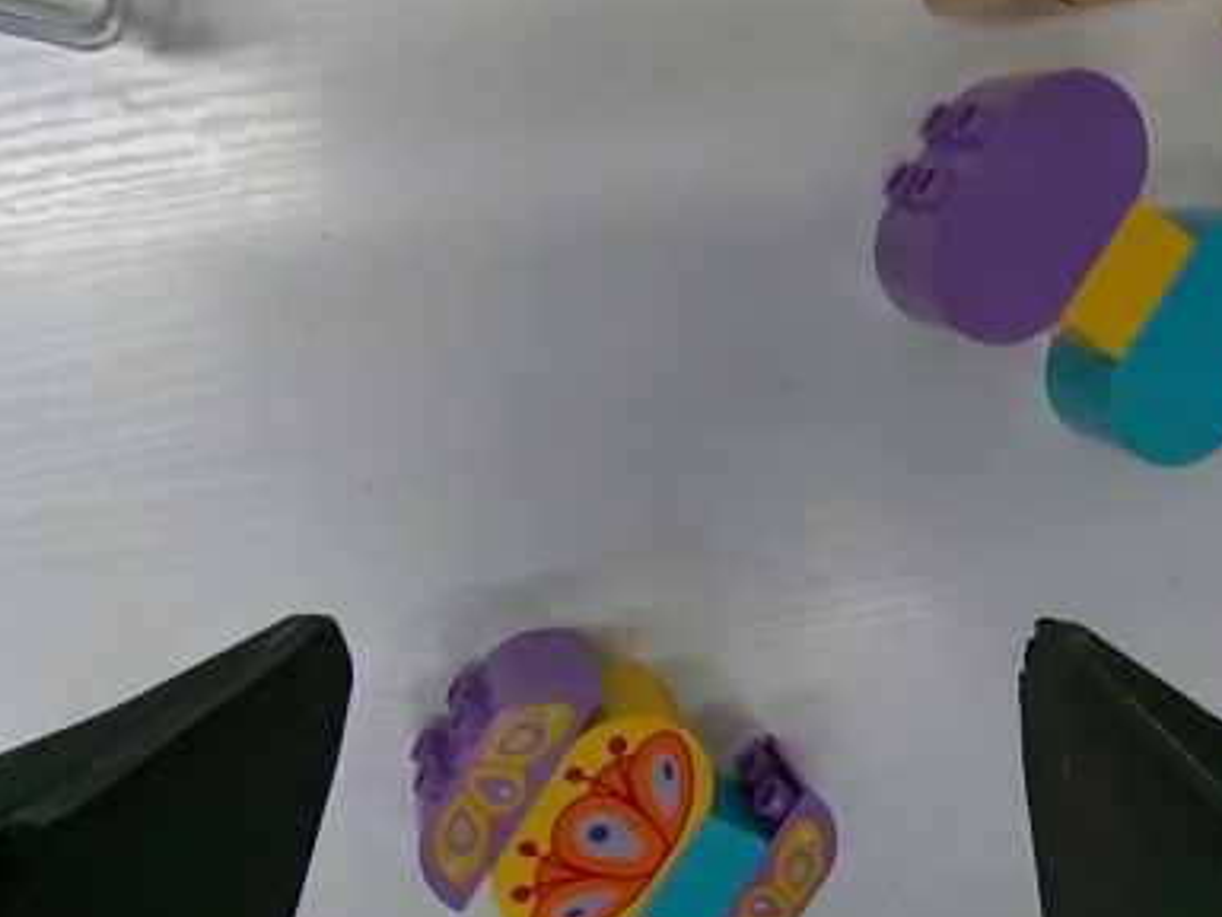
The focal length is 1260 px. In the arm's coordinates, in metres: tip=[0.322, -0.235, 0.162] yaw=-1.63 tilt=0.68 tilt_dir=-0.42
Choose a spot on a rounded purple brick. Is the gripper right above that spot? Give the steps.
Rounded purple brick: pixel (1010, 205)
Going straight down, the gripper lands at: (503, 429)
Error right in the image ≈ 0.107 m
Error up in the image ≈ 0.050 m
Image right, in the arm's axes = (cos(yaw), sin(yaw)) = (cos(-1.63), sin(-1.63)) = (-0.059, -0.998)
Image up, in the arm's axes = (-sin(yaw), cos(yaw)) = (0.998, -0.059)
Move = error right · image right + error up · image up = 0.107 · (-0.059, -0.998) + 0.050 · (0.998, -0.059) = (0.044, -0.110) m
Goal = tip + move = (0.322, -0.235) + (0.044, -0.110) = (0.366, -0.345) m
Distance to move = √(0.044² + (-0.110)²) = 0.118 m
Lined up (within 0.02 m)? 0.118 ≥ 0.02, so no
